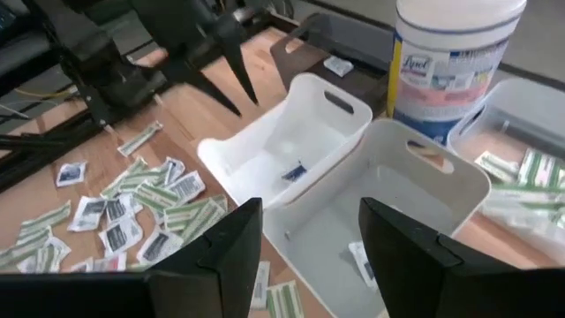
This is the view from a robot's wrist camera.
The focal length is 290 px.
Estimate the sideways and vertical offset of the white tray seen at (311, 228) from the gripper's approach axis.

right 0.7 in; down 5.8 in

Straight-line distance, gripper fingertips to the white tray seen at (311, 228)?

9.9 in

